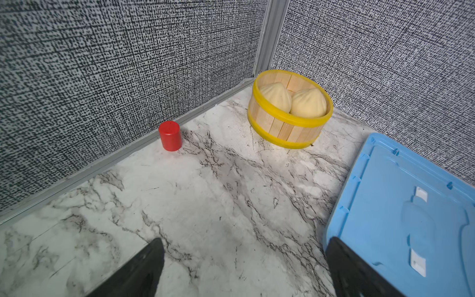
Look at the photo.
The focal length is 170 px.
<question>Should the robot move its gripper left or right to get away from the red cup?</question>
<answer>Right</answer>
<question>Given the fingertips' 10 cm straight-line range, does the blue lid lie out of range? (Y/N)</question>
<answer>Y</answer>
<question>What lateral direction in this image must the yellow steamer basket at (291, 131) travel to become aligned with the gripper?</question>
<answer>Left</answer>
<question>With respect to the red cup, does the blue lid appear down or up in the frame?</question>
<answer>Down</answer>
